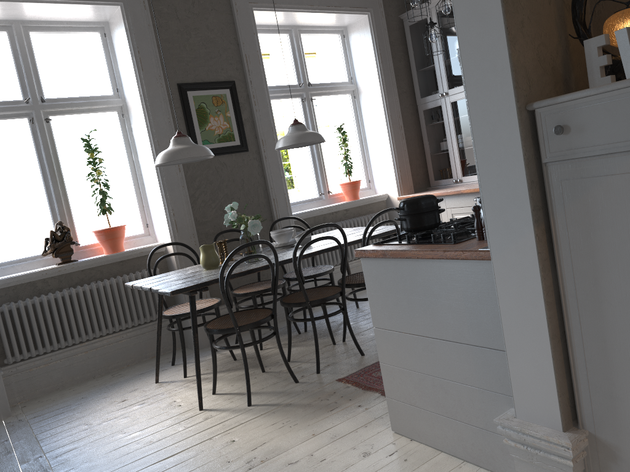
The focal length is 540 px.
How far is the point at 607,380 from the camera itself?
1573 millimetres

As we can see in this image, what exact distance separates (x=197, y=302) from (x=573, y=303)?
307 centimetres

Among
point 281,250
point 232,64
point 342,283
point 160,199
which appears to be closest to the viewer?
point 342,283

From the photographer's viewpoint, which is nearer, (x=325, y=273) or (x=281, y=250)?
(x=281, y=250)

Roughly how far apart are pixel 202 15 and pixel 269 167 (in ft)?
4.52

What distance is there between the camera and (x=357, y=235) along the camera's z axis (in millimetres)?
4080

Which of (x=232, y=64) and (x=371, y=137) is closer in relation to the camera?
(x=232, y=64)

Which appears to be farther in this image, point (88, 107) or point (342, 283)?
point (88, 107)

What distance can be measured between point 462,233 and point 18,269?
11.3 ft

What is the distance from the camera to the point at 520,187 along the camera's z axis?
1.62m

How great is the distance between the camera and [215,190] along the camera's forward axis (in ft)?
15.1

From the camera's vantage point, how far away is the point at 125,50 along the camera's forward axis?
14.1 feet

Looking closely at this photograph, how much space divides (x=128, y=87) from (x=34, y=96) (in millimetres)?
685

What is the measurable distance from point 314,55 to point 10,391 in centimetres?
782

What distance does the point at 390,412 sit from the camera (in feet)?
8.07

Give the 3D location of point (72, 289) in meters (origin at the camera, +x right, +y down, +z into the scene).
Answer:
(-1.97, 0.40, 4.05)

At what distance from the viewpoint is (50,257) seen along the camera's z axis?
165 inches

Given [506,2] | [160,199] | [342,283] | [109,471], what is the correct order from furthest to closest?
[160,199]
[342,283]
[109,471]
[506,2]

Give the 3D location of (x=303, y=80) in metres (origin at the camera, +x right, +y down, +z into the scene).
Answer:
(-0.36, -1.60, 5.59)

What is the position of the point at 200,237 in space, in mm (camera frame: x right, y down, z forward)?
(-1144, 13, 4530)

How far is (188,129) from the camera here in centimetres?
447

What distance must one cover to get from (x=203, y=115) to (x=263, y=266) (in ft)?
5.94

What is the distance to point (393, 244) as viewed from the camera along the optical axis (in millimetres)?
2326
